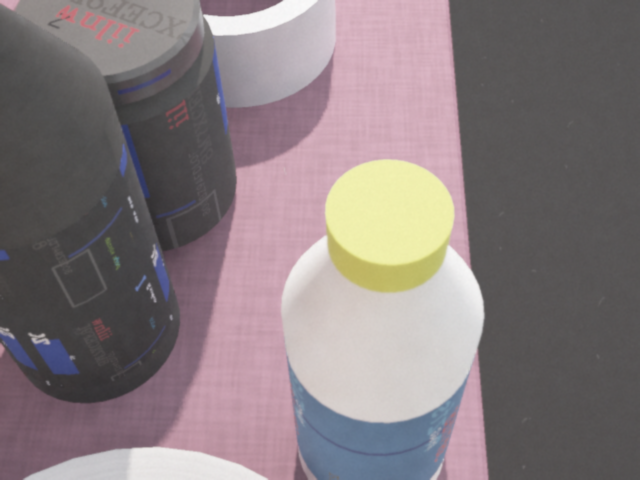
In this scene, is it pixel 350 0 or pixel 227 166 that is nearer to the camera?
pixel 227 166

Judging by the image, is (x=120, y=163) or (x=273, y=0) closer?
(x=120, y=163)

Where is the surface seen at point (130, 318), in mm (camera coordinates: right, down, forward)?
(-68, 28, 306)

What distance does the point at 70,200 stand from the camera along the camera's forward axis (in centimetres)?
24.3

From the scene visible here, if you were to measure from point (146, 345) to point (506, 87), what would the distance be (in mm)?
1373

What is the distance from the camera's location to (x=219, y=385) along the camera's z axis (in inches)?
13.48

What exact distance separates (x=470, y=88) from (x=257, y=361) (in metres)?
1.33

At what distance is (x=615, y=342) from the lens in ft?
4.27

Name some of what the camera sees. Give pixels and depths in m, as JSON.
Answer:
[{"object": "bottle", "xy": [380, 329], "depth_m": 0.213}]

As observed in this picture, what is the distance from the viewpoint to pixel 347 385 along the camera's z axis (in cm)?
22.4

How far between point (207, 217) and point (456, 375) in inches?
6.69

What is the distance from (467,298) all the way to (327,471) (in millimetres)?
94

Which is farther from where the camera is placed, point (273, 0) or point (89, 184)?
point (273, 0)

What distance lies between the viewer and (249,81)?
0.41 meters

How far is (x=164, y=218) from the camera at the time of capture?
35.2 centimetres

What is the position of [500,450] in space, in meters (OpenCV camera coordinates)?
(0.256, 0.299, 1.213)

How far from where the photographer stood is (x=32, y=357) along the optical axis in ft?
1.01

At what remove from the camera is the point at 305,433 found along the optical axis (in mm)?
277
